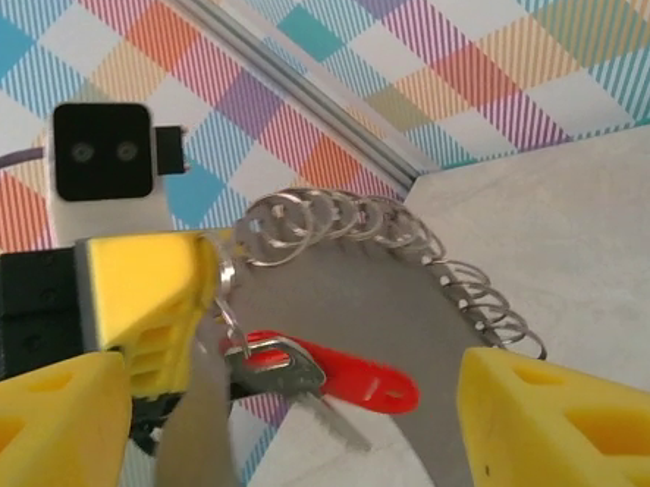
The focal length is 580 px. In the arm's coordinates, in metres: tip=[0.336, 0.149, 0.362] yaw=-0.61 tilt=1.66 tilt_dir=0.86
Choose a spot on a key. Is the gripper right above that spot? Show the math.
Key: at (305, 376)
Spot straight below the gripper: below the picture
Error right in the picture ≈ -0.027 m
Error up in the picture ≈ 0.052 m
Picture right, in the arm's axes = (cos(yaw), sin(yaw)) = (cos(-0.61), sin(-0.61)) = (0.820, -0.573)
Picture up, in the arm's axes = (-sin(yaw), cos(yaw)) = (0.573, 0.820)
Move = error right × picture right + error up × picture up = -0.027 × (0.820, -0.573) + 0.052 × (0.573, 0.820) = (0.008, 0.058) m
Target = tip + move = (0.336, 0.149) + (0.008, 0.058) = (0.344, 0.207) m
Length of the move = √(0.008² + 0.058²) = 0.059 m
Lined up (within 0.02 m)? 0.059 ≥ 0.02, so no
